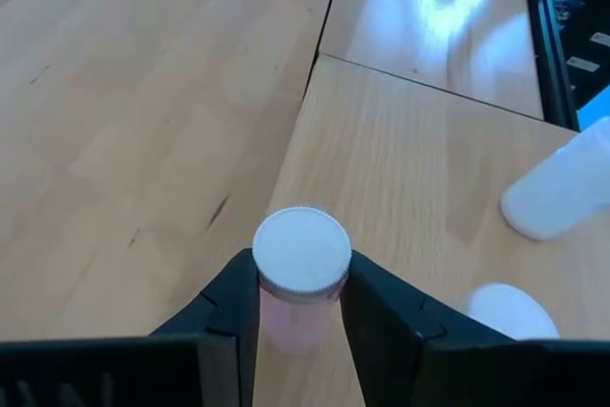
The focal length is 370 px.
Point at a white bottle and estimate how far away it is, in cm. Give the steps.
Location: (574, 184)
Opposite edges: (554, 153), (594, 210)
Apparent span = √((594 − 554)² + (210 − 153)²) = 70 px
True span ≈ 3.1 cm
Distance = focal length × true span ÷ apparent span = 370 × 3.1 ÷ 70 = 16.4 cm
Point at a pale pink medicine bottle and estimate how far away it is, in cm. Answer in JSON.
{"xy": [301, 247], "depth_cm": 10.0}
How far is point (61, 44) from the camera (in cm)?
28.6
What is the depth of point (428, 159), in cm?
21.7
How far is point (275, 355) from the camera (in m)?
0.146
